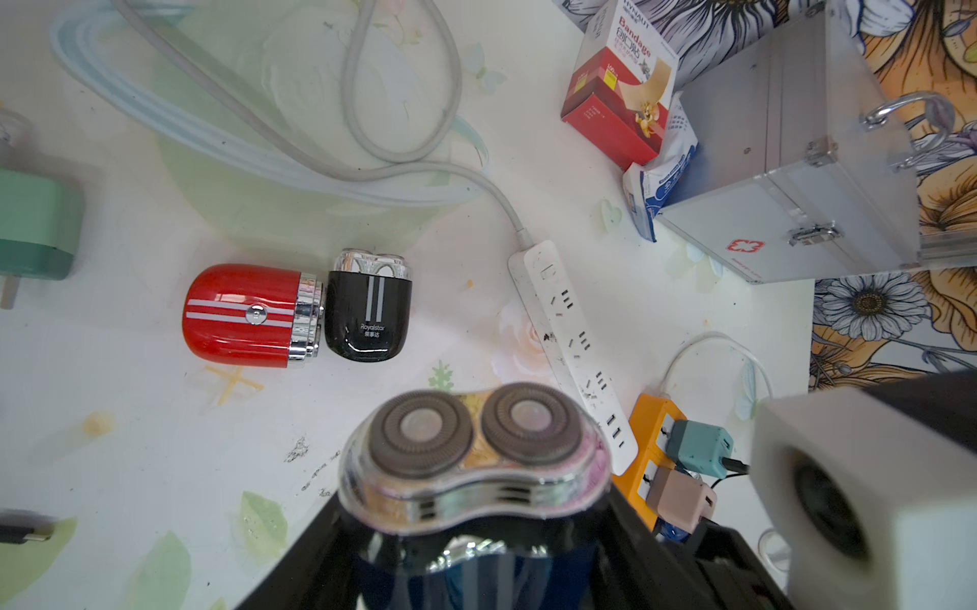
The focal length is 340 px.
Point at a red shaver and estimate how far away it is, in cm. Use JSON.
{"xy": [249, 316], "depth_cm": 19.5}
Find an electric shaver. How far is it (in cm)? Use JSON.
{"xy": [476, 464], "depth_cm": 6.5}
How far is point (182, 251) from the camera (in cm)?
20.9
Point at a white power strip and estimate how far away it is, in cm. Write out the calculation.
Location: (571, 348)
Edge pixels: (528, 248), (623, 474)
Size in the image = √((623 - 528)² + (474 - 248)²) = 245 px
Real size ≈ 22.5 cm
Distance from the camera = focal length × real size / size in the image = 340 × 22.5 / 245 = 31.2 cm
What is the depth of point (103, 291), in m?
0.191
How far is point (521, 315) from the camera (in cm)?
32.2
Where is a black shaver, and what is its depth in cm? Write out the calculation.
Location: (368, 311)
Edge pixels: (325, 302), (410, 310)
Size in the image = √((410 - 325)² + (310 - 302)²) = 85 px
Real size ≈ 5.4 cm
Distance from the camera = focal length × real size / size in the image = 340 × 5.4 / 85 = 21.6 cm
